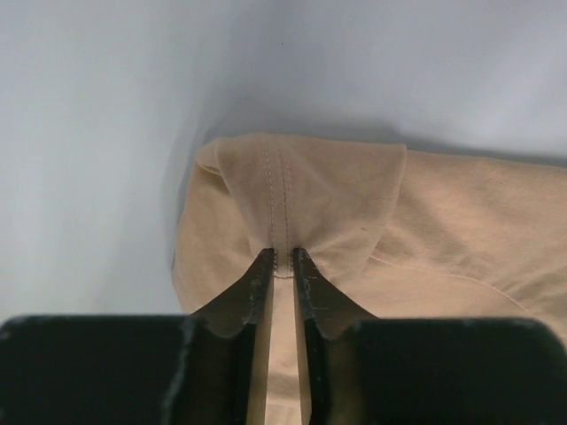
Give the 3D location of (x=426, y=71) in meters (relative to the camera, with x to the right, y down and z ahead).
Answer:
(0.056, -0.055, 0.136)

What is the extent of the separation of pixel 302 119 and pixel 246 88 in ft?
0.092

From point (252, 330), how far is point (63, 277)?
241 millimetres

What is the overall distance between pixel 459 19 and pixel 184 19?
10.7 centimetres

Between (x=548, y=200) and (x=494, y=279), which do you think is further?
(x=494, y=279)

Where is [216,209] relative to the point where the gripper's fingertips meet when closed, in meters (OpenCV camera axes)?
(-0.034, -0.018, 0.032)

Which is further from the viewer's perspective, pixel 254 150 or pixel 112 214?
pixel 112 214

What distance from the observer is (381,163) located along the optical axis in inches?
5.94

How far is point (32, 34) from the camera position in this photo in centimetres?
15.8

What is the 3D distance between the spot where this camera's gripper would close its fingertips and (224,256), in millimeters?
58

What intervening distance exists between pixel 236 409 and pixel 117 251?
19.1cm

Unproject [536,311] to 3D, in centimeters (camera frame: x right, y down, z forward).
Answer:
(13.4, 5.4, 18.1)

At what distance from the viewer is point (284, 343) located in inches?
9.05

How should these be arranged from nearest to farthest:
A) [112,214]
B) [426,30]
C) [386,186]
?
[426,30] → [386,186] → [112,214]

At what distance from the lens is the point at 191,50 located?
0.488 ft

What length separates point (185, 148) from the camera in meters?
0.175

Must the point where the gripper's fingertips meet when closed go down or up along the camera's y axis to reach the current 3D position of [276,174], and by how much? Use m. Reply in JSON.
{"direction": "up", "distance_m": 0.033}

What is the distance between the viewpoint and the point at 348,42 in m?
0.136

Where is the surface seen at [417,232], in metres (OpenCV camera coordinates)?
(0.064, 0.010, 0.165)

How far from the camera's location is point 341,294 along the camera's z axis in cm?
9.4

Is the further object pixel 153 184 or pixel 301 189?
pixel 153 184

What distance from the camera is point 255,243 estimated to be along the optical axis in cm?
15.6

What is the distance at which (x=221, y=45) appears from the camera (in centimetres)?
14.5

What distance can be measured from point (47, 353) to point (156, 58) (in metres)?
0.150

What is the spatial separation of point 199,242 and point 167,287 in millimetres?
62

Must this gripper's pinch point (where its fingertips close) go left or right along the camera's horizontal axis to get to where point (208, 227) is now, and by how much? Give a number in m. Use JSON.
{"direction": "left", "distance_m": 0.040}

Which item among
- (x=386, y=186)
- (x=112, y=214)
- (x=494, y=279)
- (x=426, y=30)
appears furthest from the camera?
(x=112, y=214)
